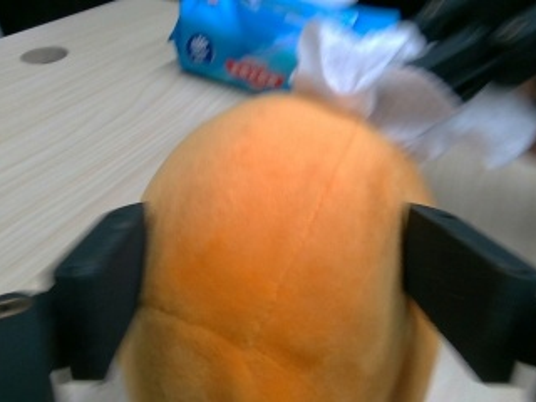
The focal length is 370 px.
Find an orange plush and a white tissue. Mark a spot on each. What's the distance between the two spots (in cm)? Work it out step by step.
Orange plush: at (278, 319), depth: about 8.4 cm
White tissue: at (352, 71), depth: about 11.9 cm
Offset across the image: about 7.5 cm
Depth offset = 11.9 - 8.4 = 3.5 cm
Straight-line distance = sqrt(offset across the image^2 + depth offset^2) = sqrt(7.5^2 + 3.5^2) = 8.3 cm
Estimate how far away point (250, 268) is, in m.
0.09
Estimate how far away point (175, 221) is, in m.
0.09
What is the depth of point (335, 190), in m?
0.09
